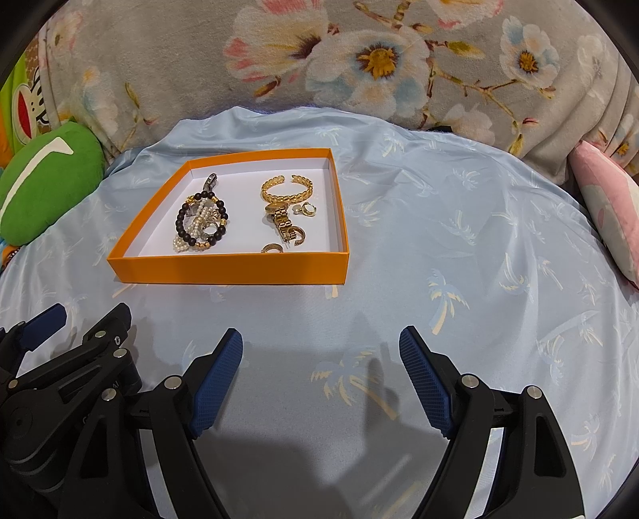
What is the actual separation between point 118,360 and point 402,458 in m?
0.143

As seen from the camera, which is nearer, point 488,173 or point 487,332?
point 487,332

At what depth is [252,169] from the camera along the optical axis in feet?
1.024

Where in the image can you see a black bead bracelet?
(202, 220)

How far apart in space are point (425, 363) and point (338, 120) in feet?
1.213

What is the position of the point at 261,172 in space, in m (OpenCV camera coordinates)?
(-0.081, -0.131, 0.312)

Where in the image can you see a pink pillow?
[611,208]

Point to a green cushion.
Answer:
(44, 180)

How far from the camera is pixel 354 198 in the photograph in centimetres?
26.2

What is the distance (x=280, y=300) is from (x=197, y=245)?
0.098 metres

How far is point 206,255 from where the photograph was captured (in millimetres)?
159

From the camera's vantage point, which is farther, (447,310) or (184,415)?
(447,310)

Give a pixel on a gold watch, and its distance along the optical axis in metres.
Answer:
(282, 220), 0.224 metres

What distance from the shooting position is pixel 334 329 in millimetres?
155

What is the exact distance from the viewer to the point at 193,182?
0.306 metres

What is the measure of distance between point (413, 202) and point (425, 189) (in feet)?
0.131

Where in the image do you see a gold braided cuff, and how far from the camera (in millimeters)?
(286, 190), 278 millimeters

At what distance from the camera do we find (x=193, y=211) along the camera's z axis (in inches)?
9.15

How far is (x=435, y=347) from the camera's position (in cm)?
14.3

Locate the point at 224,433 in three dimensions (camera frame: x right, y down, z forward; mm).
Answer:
(-52, 88, 104)

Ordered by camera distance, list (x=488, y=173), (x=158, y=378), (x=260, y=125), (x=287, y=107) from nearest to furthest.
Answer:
(x=158, y=378) → (x=488, y=173) → (x=260, y=125) → (x=287, y=107)

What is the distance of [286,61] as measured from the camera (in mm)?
301
